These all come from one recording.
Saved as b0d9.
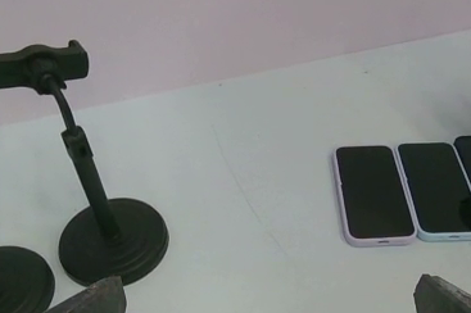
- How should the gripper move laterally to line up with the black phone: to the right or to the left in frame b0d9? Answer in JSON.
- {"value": "right"}
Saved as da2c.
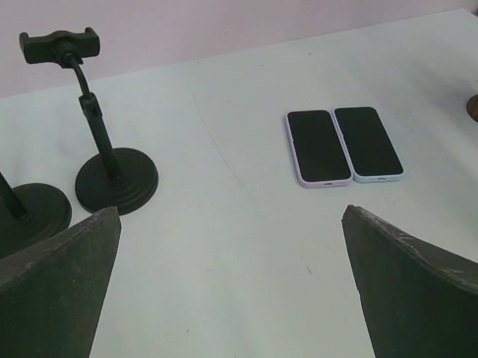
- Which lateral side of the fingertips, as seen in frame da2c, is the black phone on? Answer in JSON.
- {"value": "right"}
